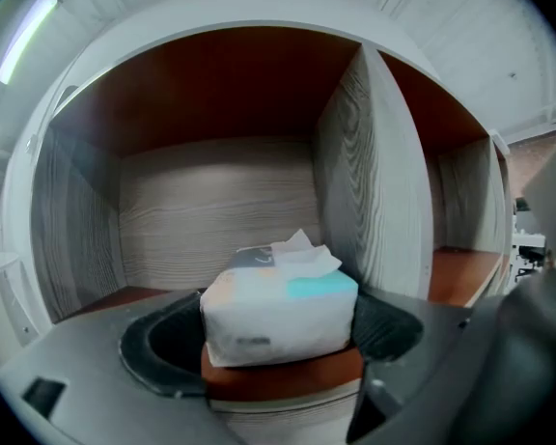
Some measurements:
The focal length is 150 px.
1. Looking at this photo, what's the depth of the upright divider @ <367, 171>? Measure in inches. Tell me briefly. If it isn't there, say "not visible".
3.5 inches from the camera.
